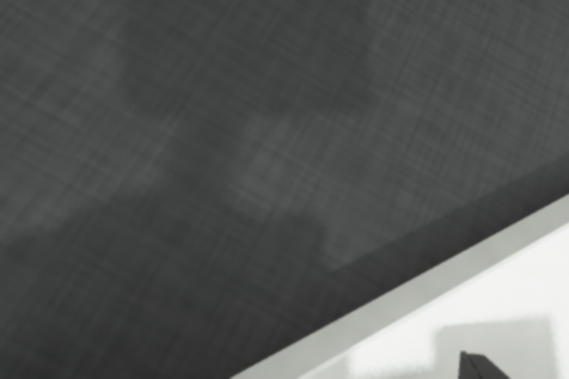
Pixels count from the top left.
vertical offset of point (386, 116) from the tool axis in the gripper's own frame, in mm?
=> 36 millimetres up in the tool frame.
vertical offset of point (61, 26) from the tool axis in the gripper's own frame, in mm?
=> 64 millimetres up in the tool frame.
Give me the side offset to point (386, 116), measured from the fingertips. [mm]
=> That's 43 millimetres right.
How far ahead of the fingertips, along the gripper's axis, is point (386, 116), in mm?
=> Point (386, 116): 74 millimetres.
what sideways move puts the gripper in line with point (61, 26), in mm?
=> Estimate: 53 millimetres left.
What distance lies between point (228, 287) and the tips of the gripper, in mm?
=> The gap is 37 millimetres.
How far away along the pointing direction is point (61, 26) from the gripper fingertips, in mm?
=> About 62 millimetres.
